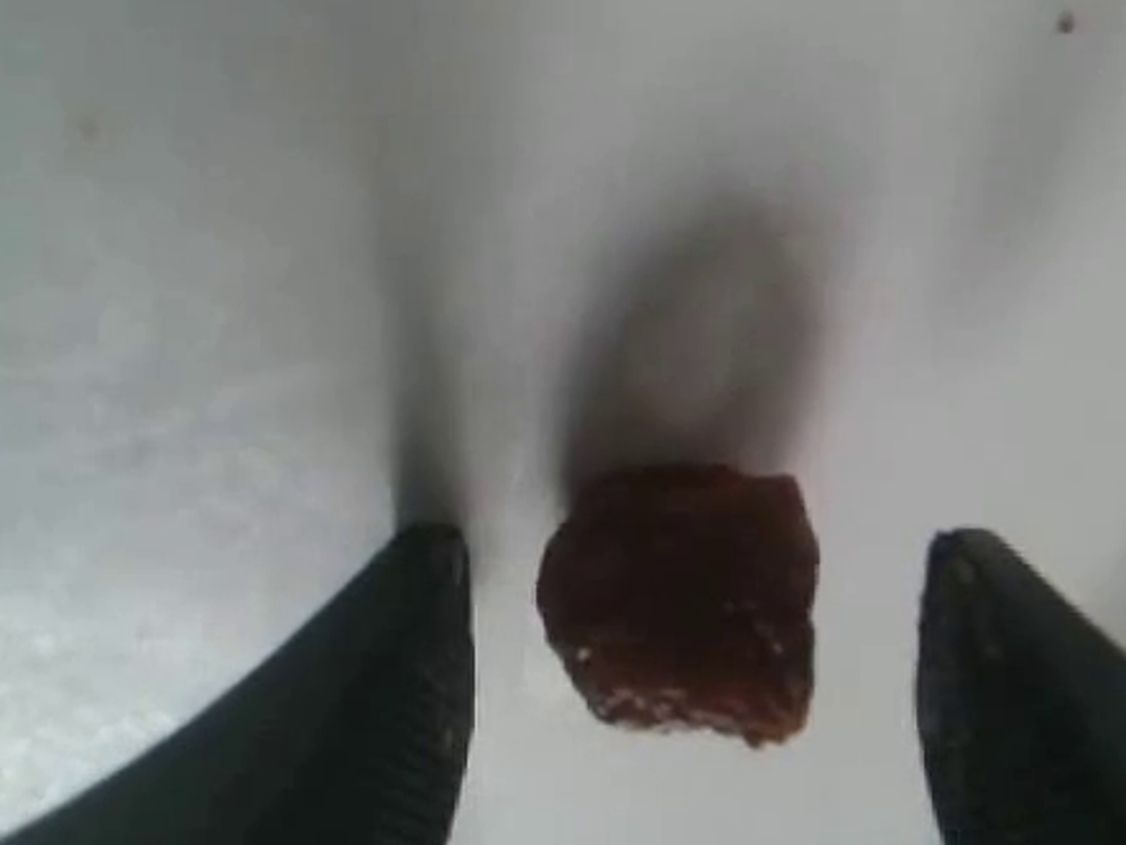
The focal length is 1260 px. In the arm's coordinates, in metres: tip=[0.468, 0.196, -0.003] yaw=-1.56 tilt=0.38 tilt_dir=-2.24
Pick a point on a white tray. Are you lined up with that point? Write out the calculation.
White tray: pixel (1081, 31)
Where the gripper would land: (687, 603)
Gap right in the image: about 0.041 m
Gap up in the image: about 0.049 m
Image right, in the arm's axes = (cos(yaw), sin(yaw)) = (cos(-1.56), sin(-1.56)) = (0.011, -1.000)
Image up, in the arm's axes = (-sin(yaw), cos(yaw)) = (1.000, 0.011)
Move = gap right * image right + gap up * image up = 0.041 * (0.011, -1.000) + 0.049 * (1.000, 0.011) = (0.049, -0.040) m
Goal = tip + move = (0.468, 0.196) + (0.049, -0.040) = (0.517, 0.156) m
Distance to move = sqrt(0.049^2 + (-0.040)^2) = 0.063 m
Lined up (within 0.02 m)? 0.063 >= 0.02, so no
